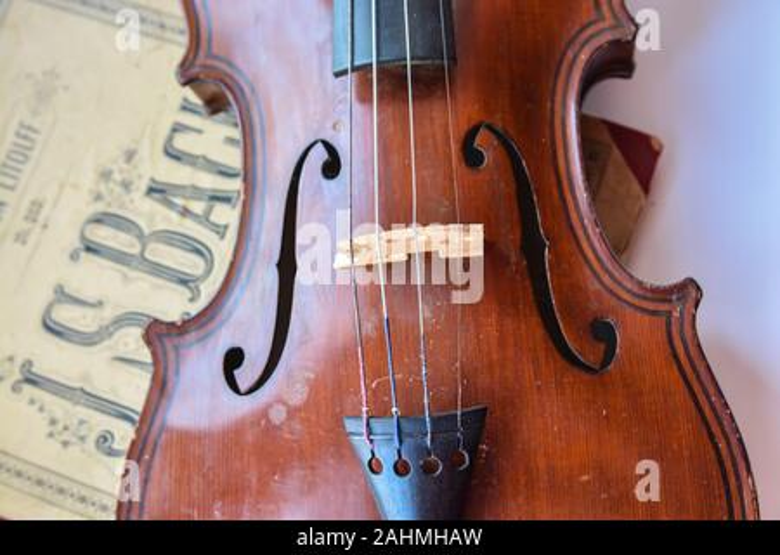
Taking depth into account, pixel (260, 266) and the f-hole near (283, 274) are 7 millimetres apart.
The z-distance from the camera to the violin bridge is 346 millimetres.
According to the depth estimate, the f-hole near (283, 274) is 361 millimetres from the camera.
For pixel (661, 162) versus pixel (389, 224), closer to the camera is pixel (389, 224).
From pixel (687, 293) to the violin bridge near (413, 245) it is 77 millimetres.
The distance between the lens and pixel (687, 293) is 347 millimetres.
